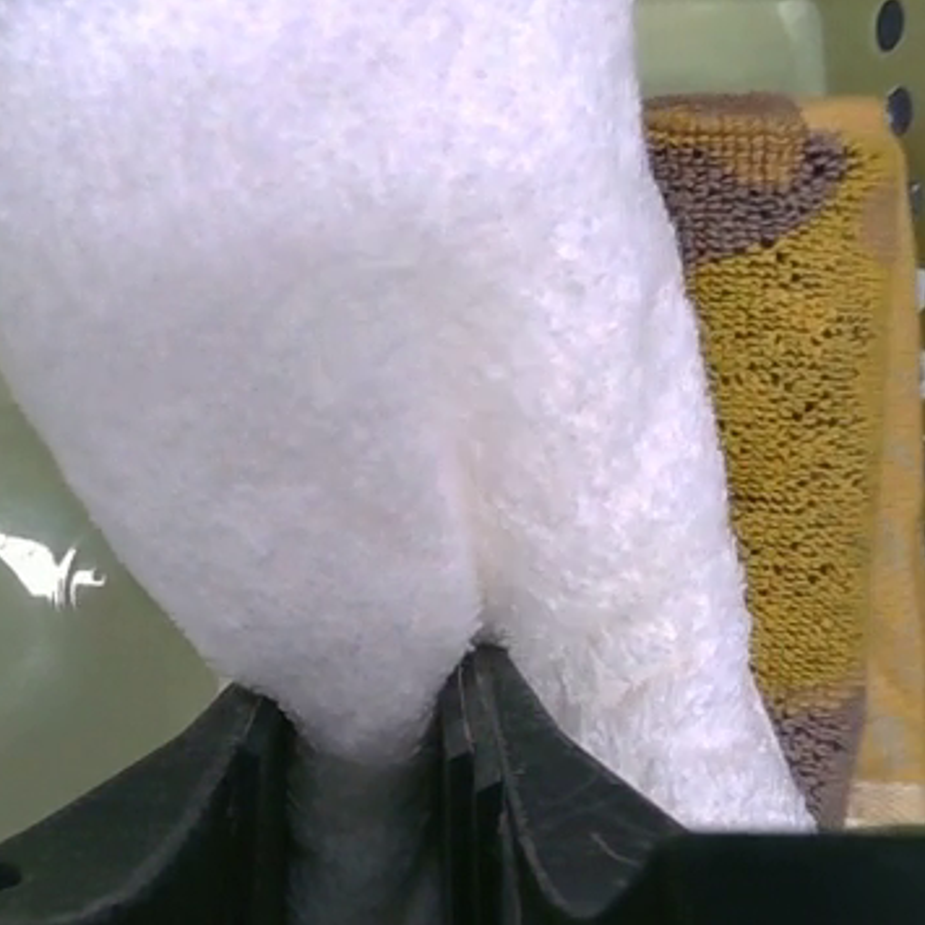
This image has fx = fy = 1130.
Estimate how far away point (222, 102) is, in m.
0.098
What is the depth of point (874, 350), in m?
0.173
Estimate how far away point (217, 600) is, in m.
0.115
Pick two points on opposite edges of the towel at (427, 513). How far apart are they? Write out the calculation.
True span ≈ 6.9 cm
Edge pixels: (136, 573), (721, 454)
Apparent span = √((721 - 136)² + (573 - 454)²) = 597 px
